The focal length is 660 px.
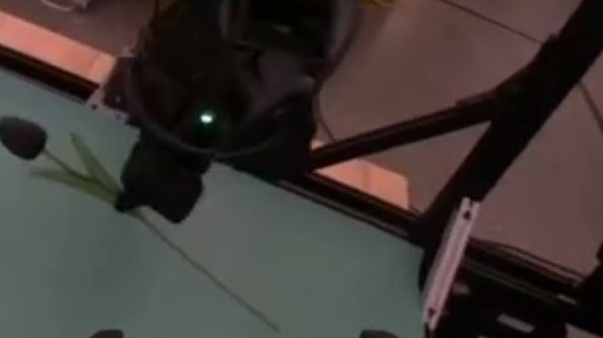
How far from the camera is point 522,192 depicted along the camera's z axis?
3.157 m

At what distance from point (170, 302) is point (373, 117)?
257.5cm

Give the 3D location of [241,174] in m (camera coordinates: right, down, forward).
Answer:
(-0.077, 0.007, 0.827)

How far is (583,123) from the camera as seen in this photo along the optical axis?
4.111m

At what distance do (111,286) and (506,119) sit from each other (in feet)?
1.493

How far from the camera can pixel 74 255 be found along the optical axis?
60.8cm

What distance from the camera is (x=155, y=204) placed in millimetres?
504

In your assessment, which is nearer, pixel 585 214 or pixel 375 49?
pixel 585 214

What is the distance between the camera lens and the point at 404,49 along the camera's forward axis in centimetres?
385.9

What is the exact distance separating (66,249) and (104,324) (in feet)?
0.310

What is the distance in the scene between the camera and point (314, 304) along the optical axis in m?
0.701

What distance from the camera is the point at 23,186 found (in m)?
0.649

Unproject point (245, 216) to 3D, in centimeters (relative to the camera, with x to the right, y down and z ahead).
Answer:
(-6.6, 5.6, 76.6)

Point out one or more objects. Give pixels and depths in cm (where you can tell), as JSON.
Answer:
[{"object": "bud", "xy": [21, 139]}, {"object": "thin green stem", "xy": [212, 277], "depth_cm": 66.5}]

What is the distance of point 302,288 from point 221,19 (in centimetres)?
32.4

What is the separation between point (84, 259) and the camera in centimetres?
60.8

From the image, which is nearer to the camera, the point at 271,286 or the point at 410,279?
the point at 271,286

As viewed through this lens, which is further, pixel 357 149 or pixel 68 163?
pixel 357 149
